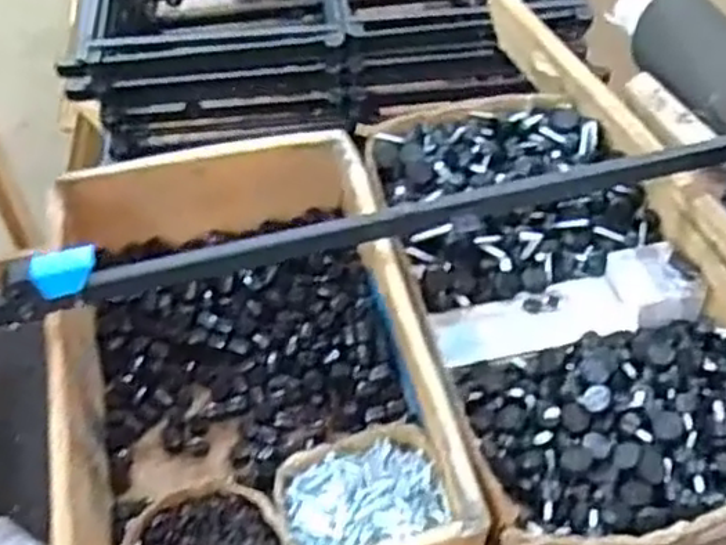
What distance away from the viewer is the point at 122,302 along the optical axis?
3.488 feet

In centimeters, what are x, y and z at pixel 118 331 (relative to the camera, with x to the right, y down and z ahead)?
(-28.2, 6.8, 101.7)

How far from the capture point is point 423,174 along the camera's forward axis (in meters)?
1.040

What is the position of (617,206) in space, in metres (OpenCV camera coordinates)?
(0.304, -0.078, 1.032)

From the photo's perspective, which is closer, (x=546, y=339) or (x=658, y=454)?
(x=658, y=454)

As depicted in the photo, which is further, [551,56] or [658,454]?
[551,56]

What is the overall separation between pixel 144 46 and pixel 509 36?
0.757m

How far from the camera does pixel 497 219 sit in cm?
102.6

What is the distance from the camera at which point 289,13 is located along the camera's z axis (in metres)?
2.228

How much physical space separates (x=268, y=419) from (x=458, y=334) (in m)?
0.230

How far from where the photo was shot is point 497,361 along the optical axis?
3.006ft

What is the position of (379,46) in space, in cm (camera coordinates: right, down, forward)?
(3.4, -44.8, 172.4)

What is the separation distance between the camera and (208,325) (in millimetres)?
1025

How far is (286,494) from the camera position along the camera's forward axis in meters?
0.841

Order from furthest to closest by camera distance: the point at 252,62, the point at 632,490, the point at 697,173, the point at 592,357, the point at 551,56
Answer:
the point at 252,62, the point at 551,56, the point at 697,173, the point at 592,357, the point at 632,490

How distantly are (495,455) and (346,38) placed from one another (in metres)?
1.051

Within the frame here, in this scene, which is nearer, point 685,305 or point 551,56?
point 685,305

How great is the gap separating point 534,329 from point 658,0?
22.10 inches

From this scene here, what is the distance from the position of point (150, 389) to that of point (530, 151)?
535 millimetres

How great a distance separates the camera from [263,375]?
39.01 inches

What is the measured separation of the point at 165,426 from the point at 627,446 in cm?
48.8

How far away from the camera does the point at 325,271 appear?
3.437ft

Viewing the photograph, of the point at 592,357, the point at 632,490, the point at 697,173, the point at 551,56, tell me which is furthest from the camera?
the point at 551,56
